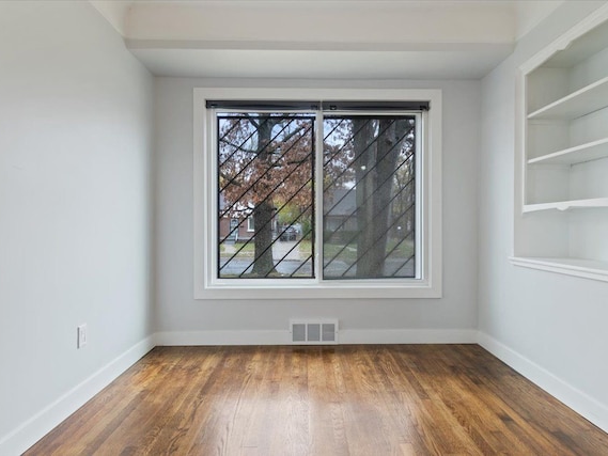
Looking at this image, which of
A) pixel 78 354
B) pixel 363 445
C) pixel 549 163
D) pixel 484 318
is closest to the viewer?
pixel 363 445

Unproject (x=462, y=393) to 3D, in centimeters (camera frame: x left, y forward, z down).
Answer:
(-92, 241, 97)

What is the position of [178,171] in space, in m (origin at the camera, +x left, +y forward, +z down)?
(1.02, 3.39, -0.46)

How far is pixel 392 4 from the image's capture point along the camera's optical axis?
2.81m

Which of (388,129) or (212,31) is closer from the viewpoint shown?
(212,31)

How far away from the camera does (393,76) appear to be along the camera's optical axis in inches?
131

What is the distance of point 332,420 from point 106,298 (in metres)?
1.54

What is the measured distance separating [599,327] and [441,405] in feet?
2.90

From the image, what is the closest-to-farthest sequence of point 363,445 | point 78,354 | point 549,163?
point 363,445 < point 78,354 < point 549,163

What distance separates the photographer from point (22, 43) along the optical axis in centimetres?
182

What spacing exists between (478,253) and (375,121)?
1.41m

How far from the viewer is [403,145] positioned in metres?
3.55

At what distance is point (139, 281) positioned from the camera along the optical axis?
3085mm

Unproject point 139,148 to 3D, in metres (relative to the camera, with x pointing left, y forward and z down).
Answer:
(1.21, 3.07, -0.58)

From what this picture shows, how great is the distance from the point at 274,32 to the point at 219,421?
8.04ft

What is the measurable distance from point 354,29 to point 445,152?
1243mm

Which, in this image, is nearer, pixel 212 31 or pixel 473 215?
pixel 212 31

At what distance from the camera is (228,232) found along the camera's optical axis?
3535 mm

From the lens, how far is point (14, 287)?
175cm

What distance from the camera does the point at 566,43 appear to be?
7.64 feet

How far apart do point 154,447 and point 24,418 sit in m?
0.58

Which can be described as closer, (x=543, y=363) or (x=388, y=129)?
(x=543, y=363)

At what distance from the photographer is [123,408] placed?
2250 mm
